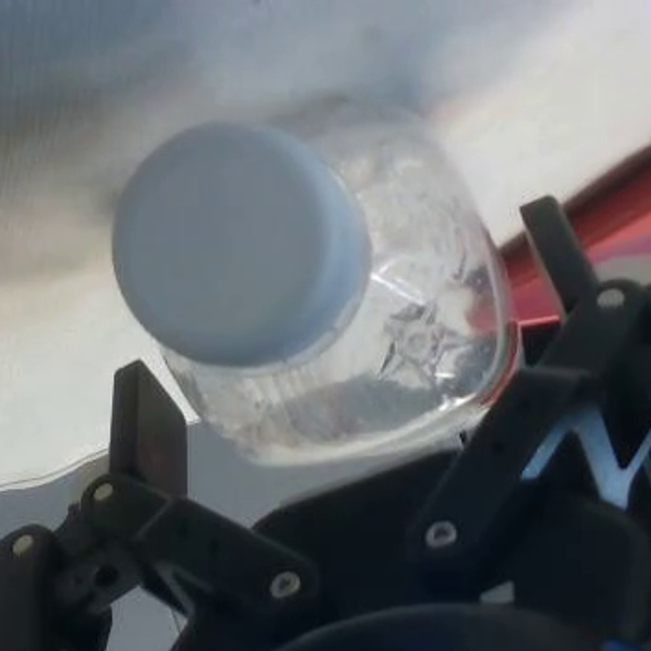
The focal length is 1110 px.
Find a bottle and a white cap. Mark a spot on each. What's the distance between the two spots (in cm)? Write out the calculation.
Bottle: at (306, 262), depth ≈ 14.3 cm
White cap: at (241, 243), depth ≈ 14.3 cm
Difference in the image plane ≈ 0.9 cm
Depth difference = 14.3 − 14.3 = 0.0 cm
Distance = √(difference in the image plane² + depth difference²) = √(0.9² + 0.0²) = 0.9 cm
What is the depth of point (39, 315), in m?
0.286
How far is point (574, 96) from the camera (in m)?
0.257
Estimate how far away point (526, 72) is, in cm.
22.7
